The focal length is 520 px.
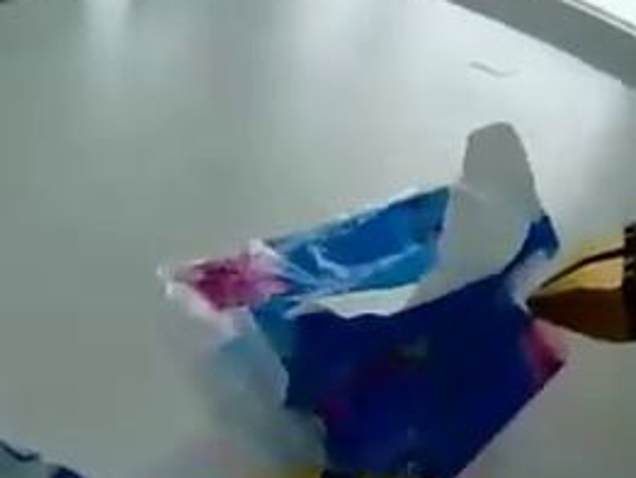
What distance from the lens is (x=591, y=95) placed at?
800 mm

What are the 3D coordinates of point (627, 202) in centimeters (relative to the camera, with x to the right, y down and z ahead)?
(32.7, -3.8, 47.6)

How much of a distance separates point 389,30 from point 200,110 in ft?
1.583

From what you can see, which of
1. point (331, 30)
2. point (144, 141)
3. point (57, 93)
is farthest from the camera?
point (331, 30)

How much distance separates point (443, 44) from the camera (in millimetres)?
805

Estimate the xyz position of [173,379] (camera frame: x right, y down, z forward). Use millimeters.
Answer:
(-68, 65, 227)

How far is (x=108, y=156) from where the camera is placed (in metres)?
0.362

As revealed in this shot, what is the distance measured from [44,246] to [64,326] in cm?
6.6

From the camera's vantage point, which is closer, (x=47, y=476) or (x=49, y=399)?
(x=47, y=476)

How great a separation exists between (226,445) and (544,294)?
0.478 feet

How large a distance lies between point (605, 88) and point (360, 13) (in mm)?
515

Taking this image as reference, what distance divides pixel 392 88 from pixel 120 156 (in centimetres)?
33.2

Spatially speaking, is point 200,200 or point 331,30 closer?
point 200,200

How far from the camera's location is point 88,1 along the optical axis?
2.289 ft

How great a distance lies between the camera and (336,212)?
355 millimetres

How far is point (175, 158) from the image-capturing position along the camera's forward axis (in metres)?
0.374

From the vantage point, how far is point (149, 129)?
1.320 feet

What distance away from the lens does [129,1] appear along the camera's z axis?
28.32 inches

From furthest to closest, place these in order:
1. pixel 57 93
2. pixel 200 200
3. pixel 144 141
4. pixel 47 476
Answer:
pixel 57 93, pixel 144 141, pixel 200 200, pixel 47 476

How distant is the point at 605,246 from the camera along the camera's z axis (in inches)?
7.34

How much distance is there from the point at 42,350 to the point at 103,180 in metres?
0.150

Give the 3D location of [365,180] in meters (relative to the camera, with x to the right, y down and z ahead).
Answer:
(0.036, -0.045, 0.395)

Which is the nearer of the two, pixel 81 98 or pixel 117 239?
pixel 117 239
